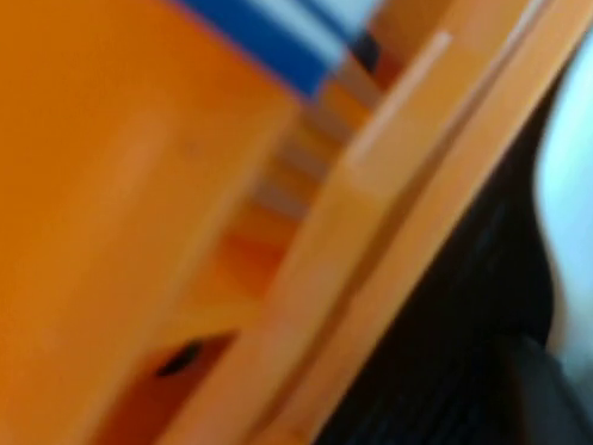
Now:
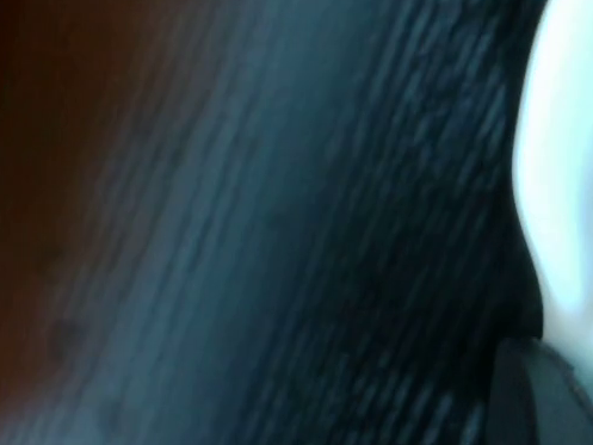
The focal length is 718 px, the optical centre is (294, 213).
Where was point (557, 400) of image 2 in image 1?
on the gripper
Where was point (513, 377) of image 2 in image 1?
on the gripper
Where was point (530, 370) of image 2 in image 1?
on the gripper
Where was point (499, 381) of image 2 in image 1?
on the gripper
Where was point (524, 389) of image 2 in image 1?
on the gripper
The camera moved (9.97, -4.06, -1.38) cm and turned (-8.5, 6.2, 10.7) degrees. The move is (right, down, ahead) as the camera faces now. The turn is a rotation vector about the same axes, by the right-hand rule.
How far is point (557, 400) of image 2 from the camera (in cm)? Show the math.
In image 1: it moves with the camera, so can't triangulate
Estimated depth: about 9.1 cm
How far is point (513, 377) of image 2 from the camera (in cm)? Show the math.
In image 1: it moves with the camera, so can't triangulate
Estimated depth: about 10.1 cm
